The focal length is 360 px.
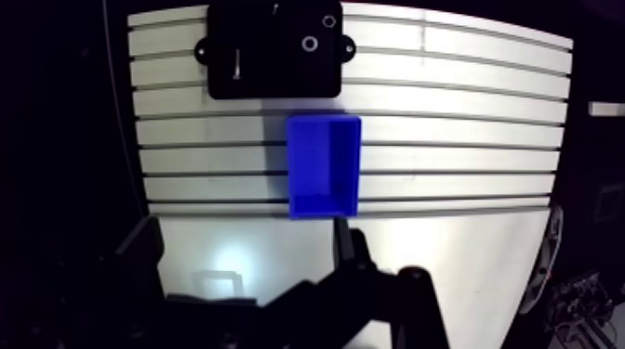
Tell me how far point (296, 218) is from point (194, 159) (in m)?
0.20

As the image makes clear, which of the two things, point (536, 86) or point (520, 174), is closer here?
point (536, 86)

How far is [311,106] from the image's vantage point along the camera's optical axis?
541 mm

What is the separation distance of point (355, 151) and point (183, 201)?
0.31 metres

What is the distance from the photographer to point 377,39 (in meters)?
0.51

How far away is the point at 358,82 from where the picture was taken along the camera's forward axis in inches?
21.01

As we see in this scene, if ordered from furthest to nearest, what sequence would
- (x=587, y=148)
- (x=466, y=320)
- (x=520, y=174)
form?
(x=587, y=148), (x=466, y=320), (x=520, y=174)

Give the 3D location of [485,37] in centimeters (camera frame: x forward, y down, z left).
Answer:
(50.6, -24.5, -29.4)

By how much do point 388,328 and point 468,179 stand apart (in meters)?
0.35

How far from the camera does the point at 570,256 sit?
1823 millimetres

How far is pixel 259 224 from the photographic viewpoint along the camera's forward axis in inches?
23.62

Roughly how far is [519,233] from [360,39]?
0.49m

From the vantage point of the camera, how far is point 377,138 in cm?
56.5

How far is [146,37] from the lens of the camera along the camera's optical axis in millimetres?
486

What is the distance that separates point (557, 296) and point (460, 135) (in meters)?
2.06

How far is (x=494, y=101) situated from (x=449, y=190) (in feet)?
0.59

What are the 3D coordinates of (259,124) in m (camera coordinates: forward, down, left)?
(0.549, -0.093, 0.076)

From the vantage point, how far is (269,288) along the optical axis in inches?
25.52

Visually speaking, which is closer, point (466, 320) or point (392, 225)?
point (392, 225)

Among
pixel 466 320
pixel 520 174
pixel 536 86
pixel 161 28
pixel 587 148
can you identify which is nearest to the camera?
pixel 161 28

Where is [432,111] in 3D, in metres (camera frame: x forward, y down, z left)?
(0.551, -0.119, -0.203)

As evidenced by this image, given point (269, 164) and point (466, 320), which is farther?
point (466, 320)

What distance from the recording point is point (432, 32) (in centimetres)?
50.4
